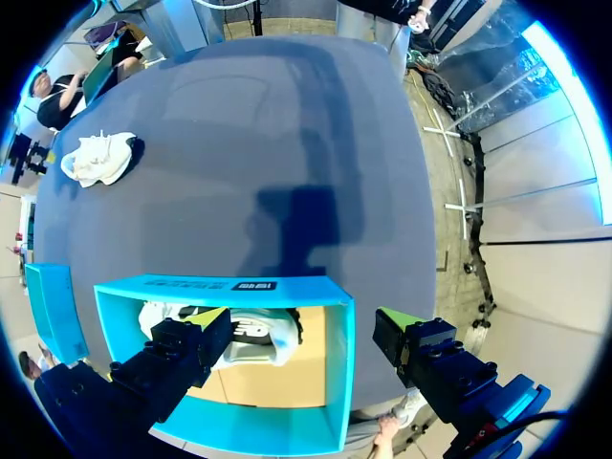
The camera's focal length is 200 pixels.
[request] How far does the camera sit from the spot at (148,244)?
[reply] 31.5 cm.
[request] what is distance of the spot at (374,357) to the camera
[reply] 33.1 cm.
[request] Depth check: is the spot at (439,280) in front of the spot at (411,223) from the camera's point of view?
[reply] No.
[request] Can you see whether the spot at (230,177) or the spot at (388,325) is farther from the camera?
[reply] The spot at (230,177).
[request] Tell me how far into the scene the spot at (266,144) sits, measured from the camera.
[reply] 34.0 cm.
